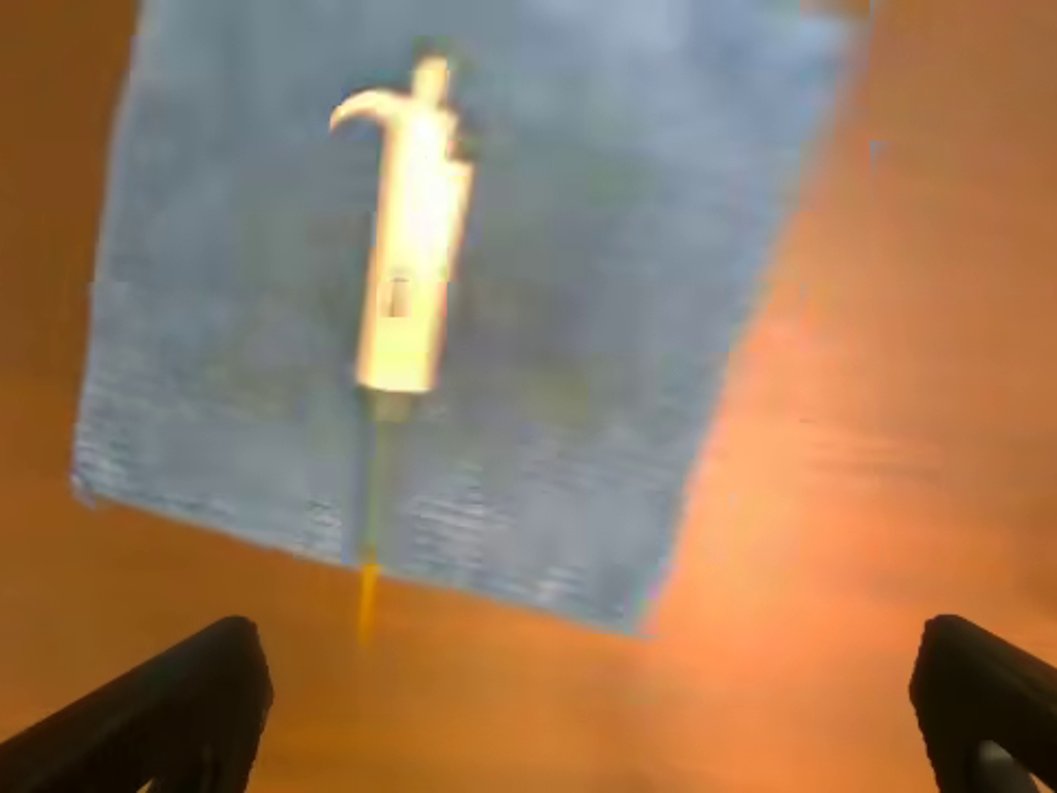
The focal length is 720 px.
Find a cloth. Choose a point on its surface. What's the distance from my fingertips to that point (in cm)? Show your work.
Where the fingertips would meet: pixel (574, 663), depth ≈ 9.6 cm
Cloth: pixel (611, 287), depth ≈ 32.1 cm
Ahead = object depth − fingertip depth = 32.1 − 9.6 = 22.5 cm
Right of the fingertips ≈ 1.7 cm
Down from the fingertips ≈ -8.6 cm
Distance = √(ahead² + right² + down²) = √(22.5² + 1.7² + (-8.6)²) = 24.1 cm
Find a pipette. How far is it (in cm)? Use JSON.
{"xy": [408, 263], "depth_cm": 29.6}
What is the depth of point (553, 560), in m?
0.353
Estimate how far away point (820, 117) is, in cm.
31.1
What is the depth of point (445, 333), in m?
0.323
